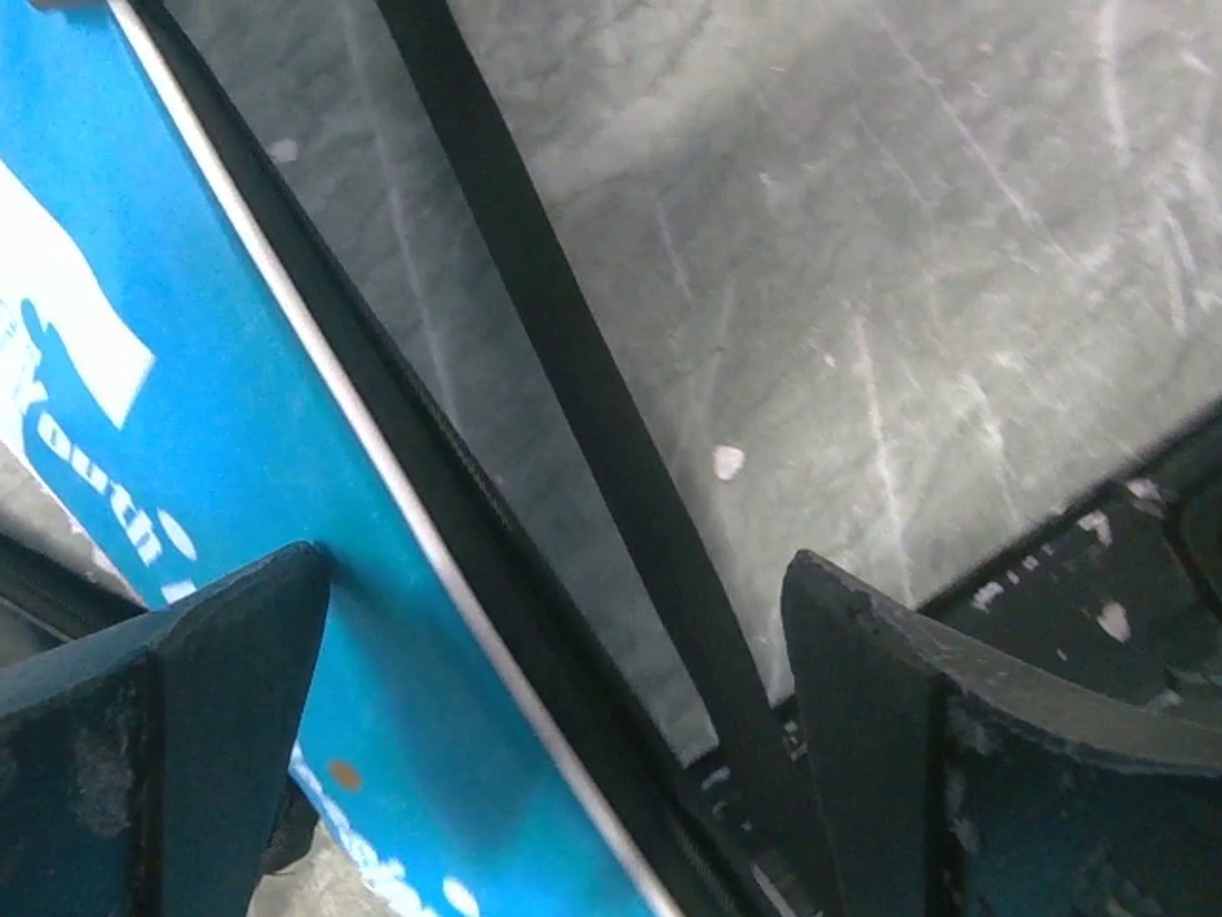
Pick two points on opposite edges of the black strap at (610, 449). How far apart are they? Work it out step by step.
Physical span ~ 2.0 cm
Edge pixels: (587, 460), (648, 432)
Span in pixels = sqrt((648 - 587)**2 + (460 - 432)**2) = 67 px
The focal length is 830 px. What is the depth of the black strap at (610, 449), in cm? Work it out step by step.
Distance from the camera = focal length * physical span / span in pixels = 830 * 2.0 / 67 = 24.8 cm
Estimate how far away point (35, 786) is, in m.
0.068
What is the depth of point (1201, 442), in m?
0.256
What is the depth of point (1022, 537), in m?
0.257
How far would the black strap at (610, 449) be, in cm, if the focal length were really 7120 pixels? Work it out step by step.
Distance from the camera = focal length * physical span / span in pixels = 7120 * 2.0 / 67 = 212.5 cm
